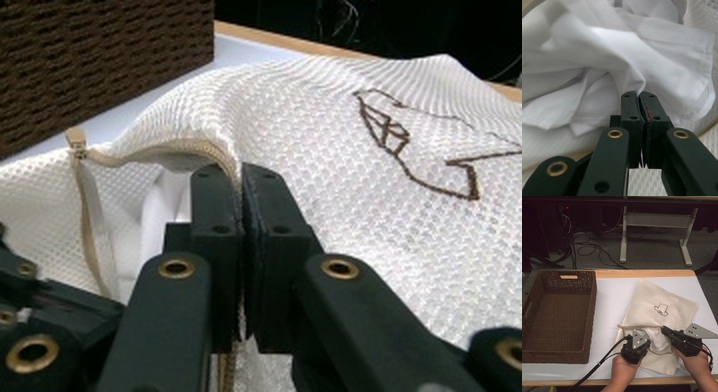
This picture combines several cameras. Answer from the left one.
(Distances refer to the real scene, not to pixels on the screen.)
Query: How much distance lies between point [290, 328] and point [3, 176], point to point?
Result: about 188 mm
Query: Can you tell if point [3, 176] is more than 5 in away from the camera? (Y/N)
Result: Y
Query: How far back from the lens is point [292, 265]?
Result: about 80 mm
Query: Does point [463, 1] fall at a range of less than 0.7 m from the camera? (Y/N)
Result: N
